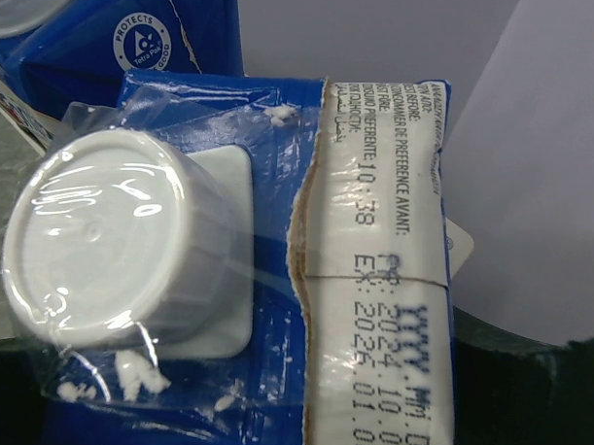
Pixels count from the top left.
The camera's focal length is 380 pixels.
Q: quick q: the surface at (562, 318) farther from cam than the surface at (518, 109)?
A: No
Q: Along the viewing direction, how far away is the surface at (360, 58) in centimeters?
A: 56.4cm
Q: Tell me the distance from the camera to the surface at (363, 71). Report lengths in centimeters.
A: 58.3cm
Q: Determine the distance from the surface at (557, 22) to the surface at (465, 177). Report lengths in centimeters.
A: 23.4cm
